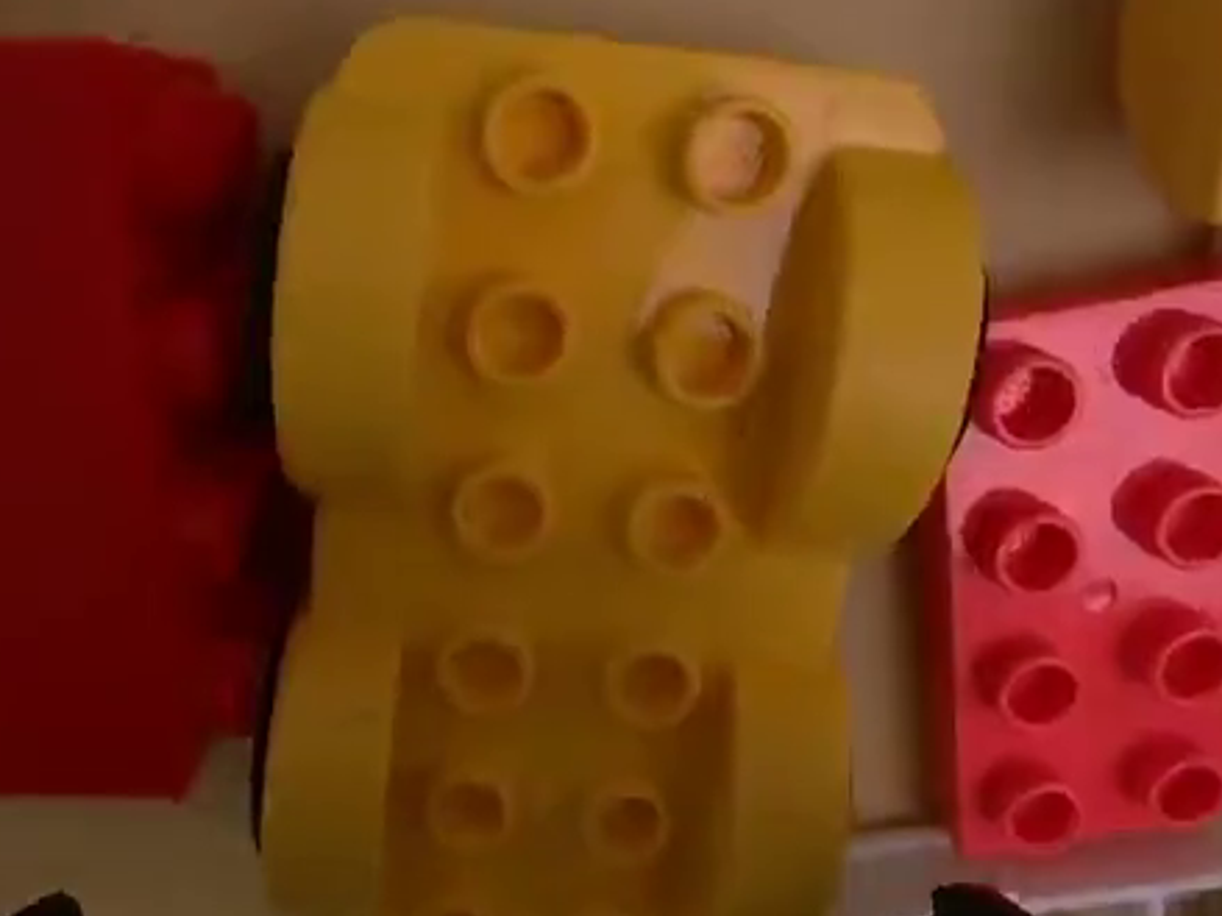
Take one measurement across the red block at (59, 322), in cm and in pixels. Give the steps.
Real size ≈ 6.4 cm
Opposite edges: (59, 40), (59, 794)
Size in pixels = 794 - 40 = 754 px
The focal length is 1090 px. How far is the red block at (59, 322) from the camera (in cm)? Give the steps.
Distance from the camera = focal length * real size / size in pixels = 1090 * 6.4 / 754 = 9.3 cm
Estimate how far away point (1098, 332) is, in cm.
10.6
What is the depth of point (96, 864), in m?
0.142
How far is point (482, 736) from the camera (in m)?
0.106
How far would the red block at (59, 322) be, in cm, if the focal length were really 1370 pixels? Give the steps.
Distance from the camera = focal length * real size / size in pixels = 1370 * 6.4 / 754 = 11.6 cm
